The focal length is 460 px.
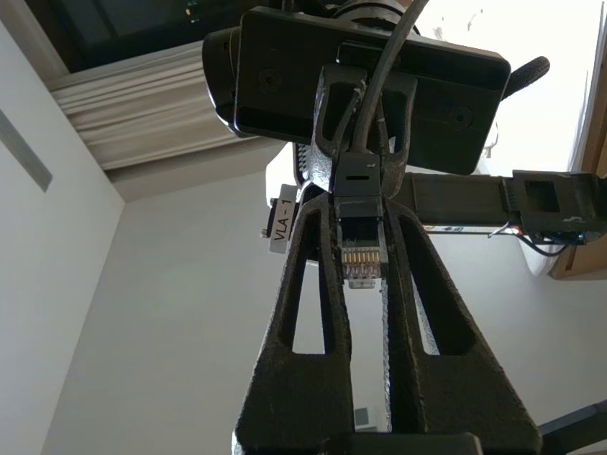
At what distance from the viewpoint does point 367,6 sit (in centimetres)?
24.8

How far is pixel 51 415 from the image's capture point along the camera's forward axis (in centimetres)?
245.6

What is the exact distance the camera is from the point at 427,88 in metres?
0.20

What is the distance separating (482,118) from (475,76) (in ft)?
0.06

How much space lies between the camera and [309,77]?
208mm

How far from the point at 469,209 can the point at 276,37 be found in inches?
12.51

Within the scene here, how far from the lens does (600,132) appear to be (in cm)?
127.2

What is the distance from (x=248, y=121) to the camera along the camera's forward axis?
0.22m

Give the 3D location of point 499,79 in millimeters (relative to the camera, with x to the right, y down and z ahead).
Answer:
(86, -65, 199)

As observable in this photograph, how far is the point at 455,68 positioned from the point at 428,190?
10.27 inches

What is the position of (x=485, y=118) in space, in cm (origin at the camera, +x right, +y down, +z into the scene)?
(8.2, -5.0, 20.7)

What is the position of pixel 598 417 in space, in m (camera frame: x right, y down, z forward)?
(0.205, 0.132, 0.312)

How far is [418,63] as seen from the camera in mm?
199

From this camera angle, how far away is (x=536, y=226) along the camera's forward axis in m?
0.48

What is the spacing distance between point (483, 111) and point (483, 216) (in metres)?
0.28

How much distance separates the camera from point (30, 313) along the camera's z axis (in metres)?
2.57
